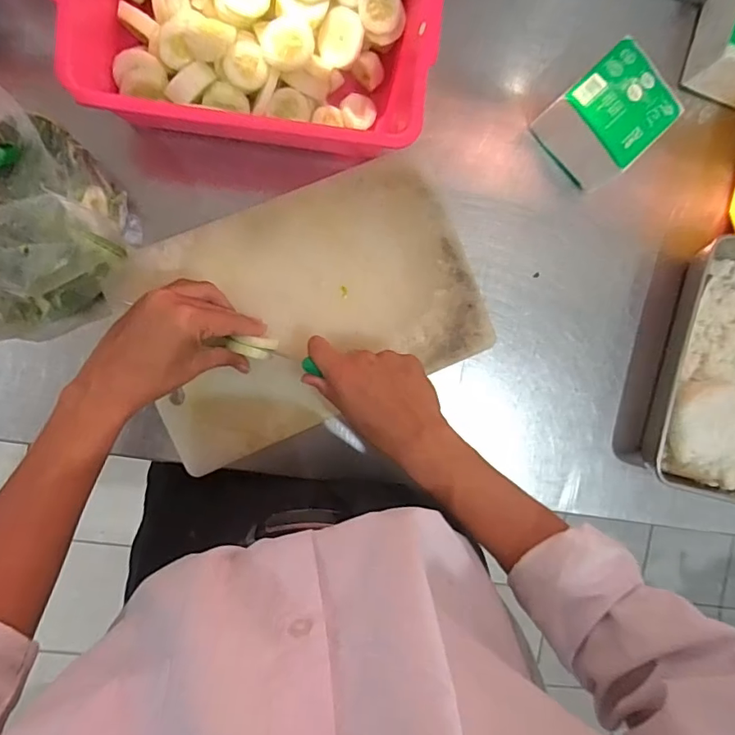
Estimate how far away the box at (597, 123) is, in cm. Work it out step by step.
Opposite edges: (558, 164), (659, 72)
Real size: about 14.4 cm
Size in the image = sqrt((659 - 558)^2 + (164 - 72)^2) = 137 px
Focal length: about 510 px
Depth = focal length * real size / size in the image = 510 * 14.4 / 137 = 53.6 cm
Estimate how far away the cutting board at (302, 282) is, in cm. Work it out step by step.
Opposite edges: (157, 409), (478, 286)
Real size: about 35.5 cm
Size in the image = sqrt((478 - 157)^2 + (409 - 286)^2) = 344 px
Depth = focal length * real size / size in the image = 510 * 35.5 / 344 = 52.6 cm
